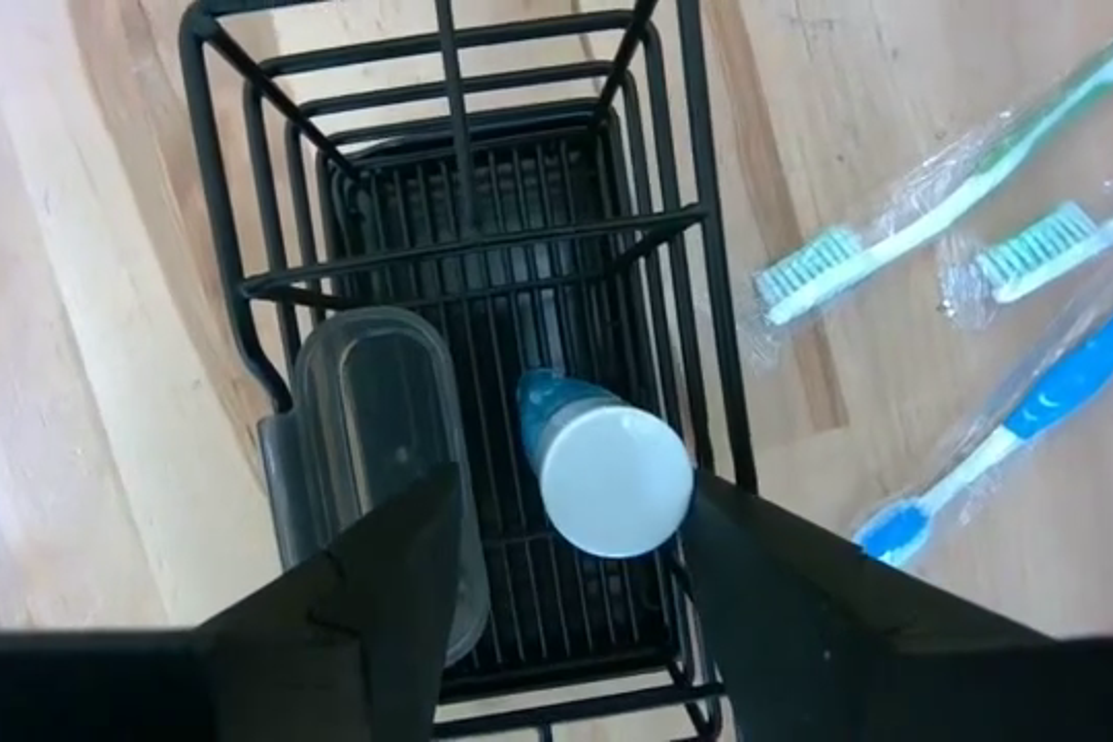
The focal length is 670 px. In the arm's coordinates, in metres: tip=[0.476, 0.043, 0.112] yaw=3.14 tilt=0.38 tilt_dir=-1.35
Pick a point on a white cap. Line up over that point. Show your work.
White cap: pixel (604, 468)
Where the gripper would land: (572, 493)
Gap right in the picture ≈ 0.004 m
Gap up in the picture ≈ 0.006 m
Picture right, in the arm's axes = (cos(yaw), sin(yaw)) = (cos(3.14), sin(3.14)) = (-1.000, 0.002)
Picture up, in the arm's axes = (-sin(yaw), cos(yaw)) = (-0.002, -1.000)
Move = gap right * picture right + gap up * picture up = 0.004 * (-1.000, 0.002) + 0.006 * (-0.002, -1.000) = (-0.004, -0.006) m
Target = tip + move = (0.476, 0.043) + (-0.004, -0.006) = (0.472, 0.037) m
Distance to move = sqrt((-0.004)^2 + (-0.006)^2) = 0.007 m
Already lined up (within 0.02 m)? 0.007 < 0.02, so yes
